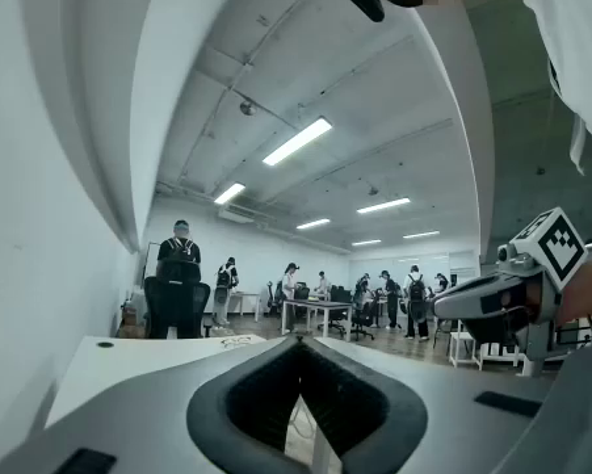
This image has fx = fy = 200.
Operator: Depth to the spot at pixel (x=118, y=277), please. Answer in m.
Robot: approx. 1.989 meters
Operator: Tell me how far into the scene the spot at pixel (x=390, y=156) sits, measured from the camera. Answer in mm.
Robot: approx. 3046 millimeters
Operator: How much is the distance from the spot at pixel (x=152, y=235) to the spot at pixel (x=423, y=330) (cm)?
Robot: approx. 624.0 centimeters
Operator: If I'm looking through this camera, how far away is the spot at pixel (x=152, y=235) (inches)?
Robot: approx. 154.9 inches
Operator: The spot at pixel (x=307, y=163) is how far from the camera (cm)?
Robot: approx. 347.3 centimeters
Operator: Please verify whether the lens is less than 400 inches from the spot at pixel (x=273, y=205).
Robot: yes
